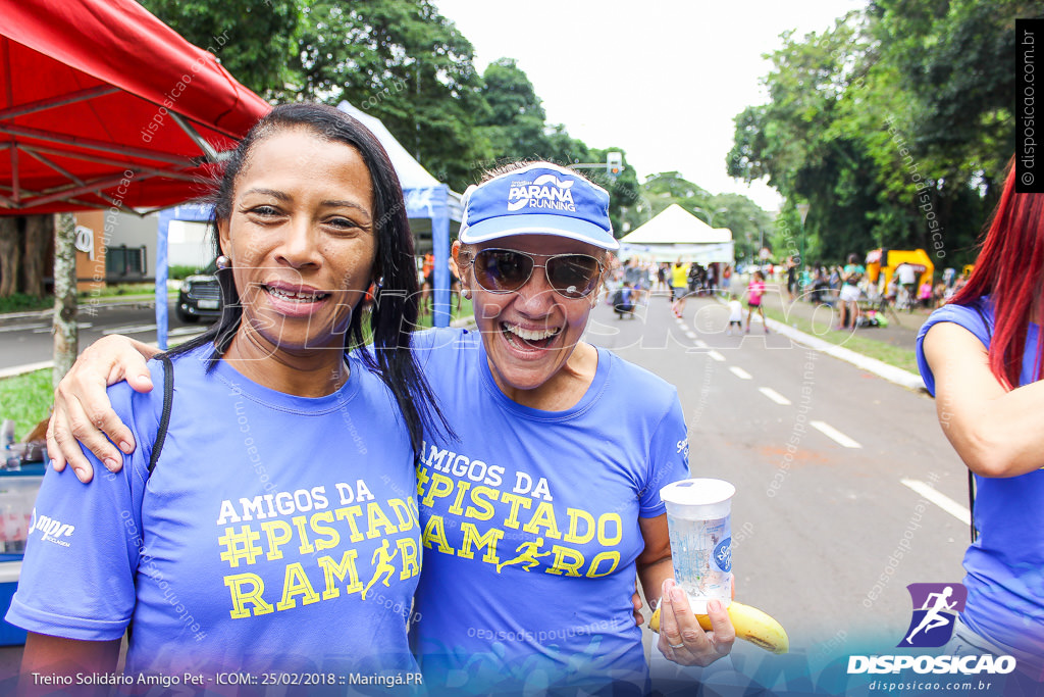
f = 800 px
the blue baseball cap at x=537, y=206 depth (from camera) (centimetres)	94.3
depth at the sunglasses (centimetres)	97.1
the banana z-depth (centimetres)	83.5
